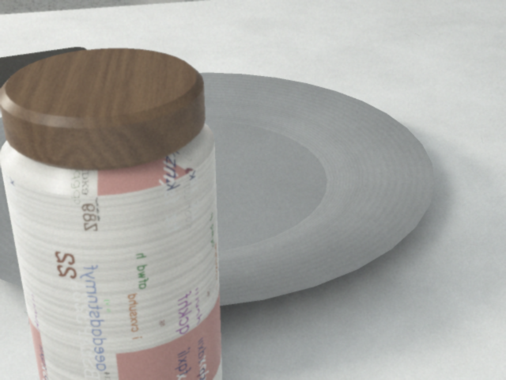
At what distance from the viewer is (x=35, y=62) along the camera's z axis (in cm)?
23.2

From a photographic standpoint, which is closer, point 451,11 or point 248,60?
point 248,60

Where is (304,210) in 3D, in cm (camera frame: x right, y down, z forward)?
(2.5, 1.0, 38.4)

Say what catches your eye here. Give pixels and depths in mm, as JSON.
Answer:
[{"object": "jar", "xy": [115, 214], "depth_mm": 207}]

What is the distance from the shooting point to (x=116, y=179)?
20.5cm

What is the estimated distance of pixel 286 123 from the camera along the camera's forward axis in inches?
18.30

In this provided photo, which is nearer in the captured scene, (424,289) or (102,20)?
(424,289)

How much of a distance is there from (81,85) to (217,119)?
0.859 feet

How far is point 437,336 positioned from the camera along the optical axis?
0.307 metres

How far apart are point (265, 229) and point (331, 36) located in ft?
0.979

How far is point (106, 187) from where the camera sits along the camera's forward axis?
0.204 metres

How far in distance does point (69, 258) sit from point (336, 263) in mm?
141

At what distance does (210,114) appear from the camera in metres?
0.480

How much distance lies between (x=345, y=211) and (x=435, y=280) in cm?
5.5

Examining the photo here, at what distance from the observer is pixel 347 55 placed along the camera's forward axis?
587 mm

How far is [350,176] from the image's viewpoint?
406mm

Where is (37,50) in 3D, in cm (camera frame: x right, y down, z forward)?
(-16.4, -10.6, 60.1)
